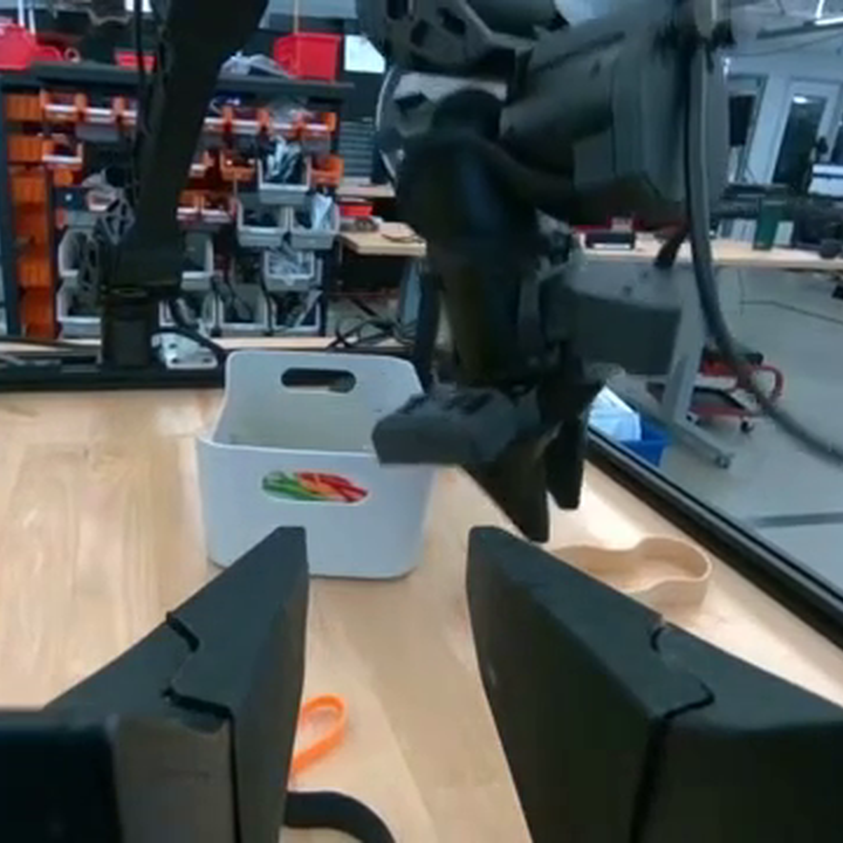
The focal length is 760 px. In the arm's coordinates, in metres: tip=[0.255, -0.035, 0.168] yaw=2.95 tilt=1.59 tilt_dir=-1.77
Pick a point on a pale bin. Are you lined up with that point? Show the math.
Pale bin: pixel (293, 471)
Going straight down, the gripper lands: below the image
Gap right in the image ≈ -0.016 m
Gap up in the image ≈ 0.275 m
Image right, in the arm's axes = (cos(yaw), sin(yaw)) = (cos(2.95), sin(2.95)) = (-0.982, 0.190)
Image up, in the arm's axes = (-sin(yaw), cos(yaw)) = (-0.190, -0.982)
Move = gap right · image right + gap up · image up = -0.016 · (-0.982, 0.190) + 0.275 · (-0.190, -0.982) = (-0.037, -0.273) m
Target = tip + move = (0.255, -0.035) + (-0.037, -0.273) = (0.218, -0.308) m
Distance to move = √((-0.037)² + (-0.273)²) = 0.275 m
Lined up (within 0.02 m)? 0.275 ≥ 0.02, so no
